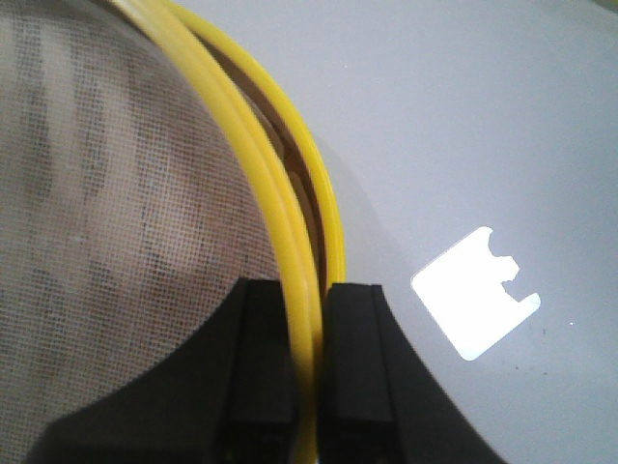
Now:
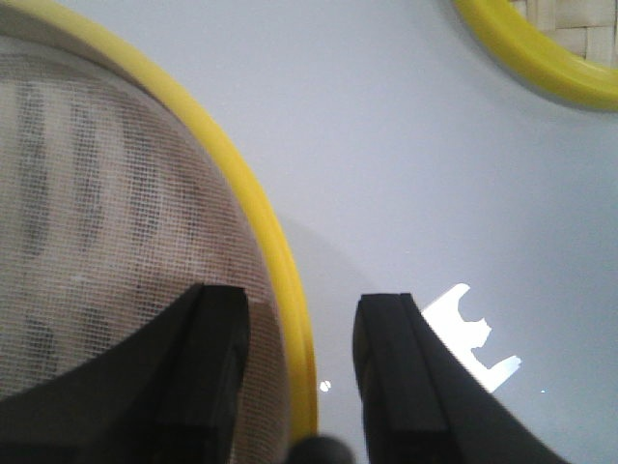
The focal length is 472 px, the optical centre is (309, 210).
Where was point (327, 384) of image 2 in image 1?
hidden
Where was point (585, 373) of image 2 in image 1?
[614, 308]
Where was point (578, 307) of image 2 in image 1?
[610, 244]
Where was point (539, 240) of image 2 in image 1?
[574, 176]
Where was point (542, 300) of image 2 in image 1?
[573, 236]
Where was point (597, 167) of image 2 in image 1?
out of view
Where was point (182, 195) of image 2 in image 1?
moved
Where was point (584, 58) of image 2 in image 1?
out of view
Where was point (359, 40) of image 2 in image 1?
out of view
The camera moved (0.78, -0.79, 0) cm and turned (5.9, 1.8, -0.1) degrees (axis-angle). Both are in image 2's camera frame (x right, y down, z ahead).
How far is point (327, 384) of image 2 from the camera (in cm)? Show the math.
Match in image 1: hidden, so can't triangulate
Estimated depth: about 23.1 cm
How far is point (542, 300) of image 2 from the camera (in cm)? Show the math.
Match in image 1: (573, 236)
Lens distortion: small
Without the rotation = (573, 236) rotated by (-5.9, -1.8, 0.1) degrees = (557, 285)
Parallax in x = 557 - 542 = 15 px
Pixels from centre = 557 - 309 = 248 px
Depth = (focal length * move right - pixels from centre * move ahead) / parallax = (472 * 0.78 - 248 * 0) / 15 = (368.16 - 0) / 15 = 368.16 / 15 = 24.5 cm
